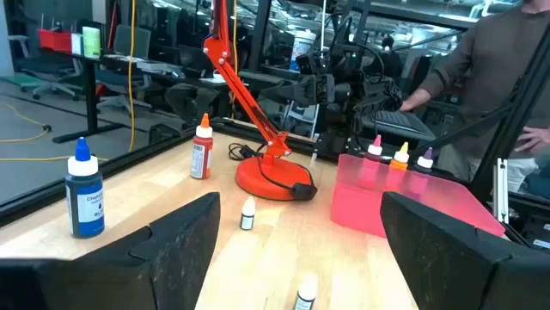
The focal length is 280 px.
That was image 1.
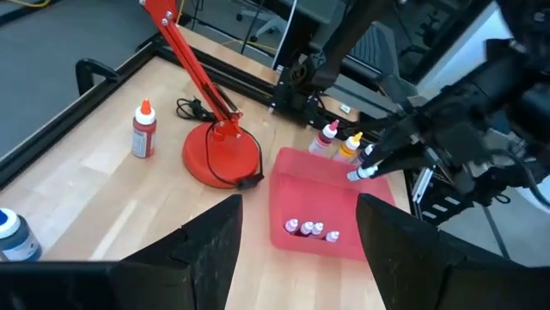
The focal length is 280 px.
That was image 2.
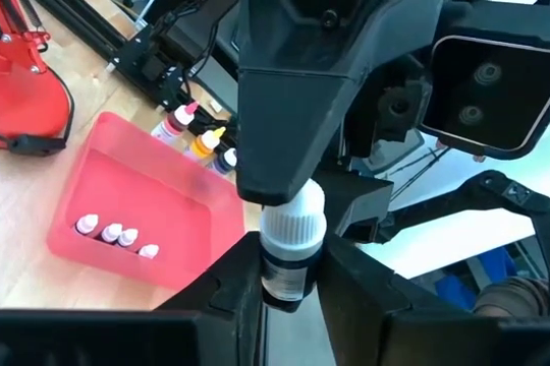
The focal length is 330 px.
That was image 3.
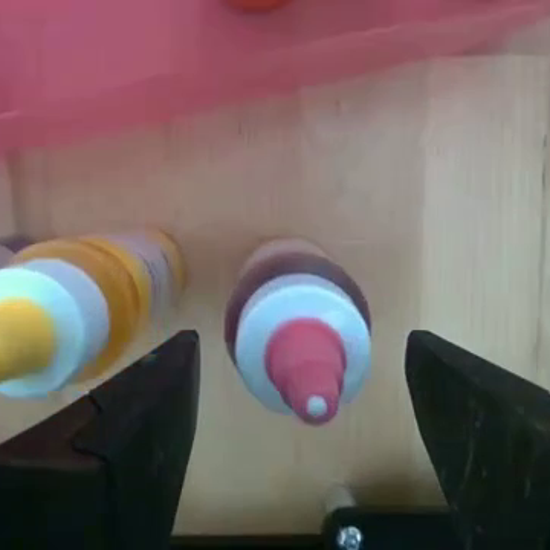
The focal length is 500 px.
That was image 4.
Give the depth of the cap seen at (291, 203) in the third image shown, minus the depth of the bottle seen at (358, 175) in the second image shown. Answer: -0.307 metres
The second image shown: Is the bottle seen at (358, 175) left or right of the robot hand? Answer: right
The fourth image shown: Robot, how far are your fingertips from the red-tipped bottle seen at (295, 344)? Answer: 0.025 metres
